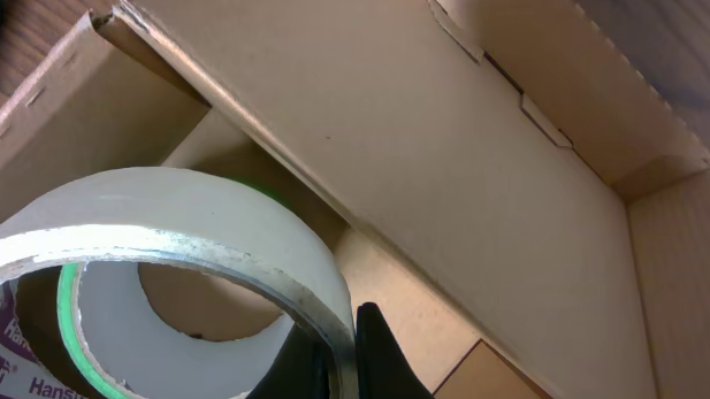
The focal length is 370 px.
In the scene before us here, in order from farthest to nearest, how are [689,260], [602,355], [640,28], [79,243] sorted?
[640,28]
[689,260]
[602,355]
[79,243]

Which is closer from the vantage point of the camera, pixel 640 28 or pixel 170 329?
pixel 170 329

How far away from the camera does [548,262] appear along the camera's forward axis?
0.13m

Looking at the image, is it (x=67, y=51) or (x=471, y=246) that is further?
(x=471, y=246)

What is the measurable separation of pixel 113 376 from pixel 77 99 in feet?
0.27

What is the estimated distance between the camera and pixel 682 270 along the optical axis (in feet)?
0.49

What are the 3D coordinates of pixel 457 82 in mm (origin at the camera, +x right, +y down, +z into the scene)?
(42, -48, 153)

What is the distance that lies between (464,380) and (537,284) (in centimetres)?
9.8

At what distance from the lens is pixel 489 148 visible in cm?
14.3

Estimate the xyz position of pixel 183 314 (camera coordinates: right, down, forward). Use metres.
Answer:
(-0.080, 0.054, 0.173)

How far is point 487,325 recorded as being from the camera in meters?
0.10

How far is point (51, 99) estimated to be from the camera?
8.2 centimetres

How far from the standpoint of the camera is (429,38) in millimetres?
158

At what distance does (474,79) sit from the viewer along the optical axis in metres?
0.17

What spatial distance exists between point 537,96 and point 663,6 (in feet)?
0.34

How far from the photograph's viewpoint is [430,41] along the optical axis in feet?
0.52

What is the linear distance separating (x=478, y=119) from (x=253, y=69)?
0.09 meters

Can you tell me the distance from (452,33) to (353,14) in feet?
0.21

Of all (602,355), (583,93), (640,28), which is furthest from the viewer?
(640,28)

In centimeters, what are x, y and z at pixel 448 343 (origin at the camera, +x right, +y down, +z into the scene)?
(5.1, 7.8, 20.4)

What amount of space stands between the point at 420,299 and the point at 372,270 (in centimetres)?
3.1

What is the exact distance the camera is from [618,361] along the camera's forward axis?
12.5 cm

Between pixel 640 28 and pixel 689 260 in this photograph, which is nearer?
pixel 689 260
